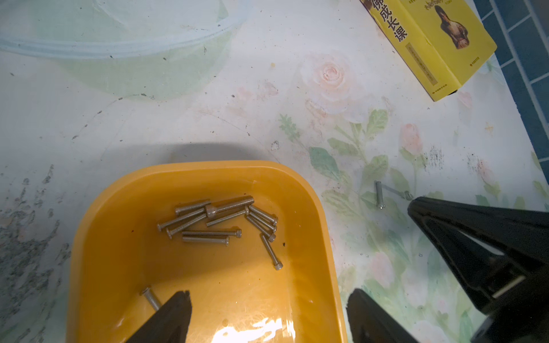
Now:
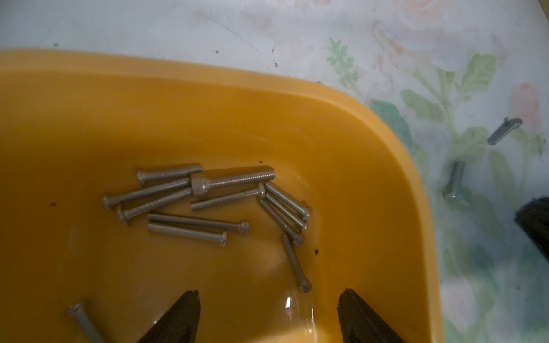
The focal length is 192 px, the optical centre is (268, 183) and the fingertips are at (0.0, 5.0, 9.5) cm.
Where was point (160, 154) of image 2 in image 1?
[187, 196]
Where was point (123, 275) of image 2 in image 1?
[169, 269]
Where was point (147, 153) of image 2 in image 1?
[180, 196]
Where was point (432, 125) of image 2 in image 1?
[350, 158]
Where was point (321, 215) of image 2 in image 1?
[284, 221]
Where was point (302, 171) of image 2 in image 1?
[270, 196]
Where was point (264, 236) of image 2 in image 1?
[251, 237]
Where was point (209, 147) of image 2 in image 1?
[215, 189]
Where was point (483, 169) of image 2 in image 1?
[388, 181]
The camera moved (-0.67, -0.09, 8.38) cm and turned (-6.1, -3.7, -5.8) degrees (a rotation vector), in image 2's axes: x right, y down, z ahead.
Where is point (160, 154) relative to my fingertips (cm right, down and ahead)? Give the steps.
Same point in image 1: (187, 196)
Lens distortion: small
Corrected for the turn = (187, 196) rotated by (6.1, 3.7, 5.8) degrees = (201, 168)
Parallax in x = 201 - 160 = 41 px
Pixels from centre = 201 - 268 = -67 px
Depth = (focal length * move right - pixels from centre * move ahead) / parallax = (192 * (-0.67) - (-67) * 8.38) / 41 = (-128.64 - (-561.46)) / 41 = 432.82 / 41 = 10.6 cm
Right of the camera = (x - centre x) * depth / focal length = (160 - 268) * 10.6 / 192 = -6.0 cm
Down from the camera = (y - centre y) * depth / focal length = (154 - 183) * 10.6 / 192 = -1.6 cm
Offset = (right, down, depth) - fingertips = (-6.0, -1.6, 10.6) - (0.0, 5.0, 9.5) = (-6.0, -6.6, 1.1) cm
Between the fingers? no
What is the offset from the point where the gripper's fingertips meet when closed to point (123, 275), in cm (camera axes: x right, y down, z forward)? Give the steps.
Same point in image 1: (169, 269)
Lens distortion: small
Corrected for the turn = (169, 269) rotated by (6.1, 3.7, 5.8) degrees = (181, 234)
Parallax in x = 181 - 123 = 58 px
Pixels from centre = 181 - 268 = -87 px
Depth = (focal length * move right - pixels from centre * move ahead) / parallax = (192 * (-0.67) - (-87) * 8.38) / 58 = (-128.64 - (-729.06)) / 58 = 600.42 / 58 = 10.4 cm
Right of the camera: about -7.9 cm
Down from the camera: about 4.6 cm
Offset = (right, down, depth) - fingertips = (-7.9, 4.6, 10.4) - (0.0, 5.0, 9.5) = (-7.9, -0.4, 0.9) cm
Between the fingers? no
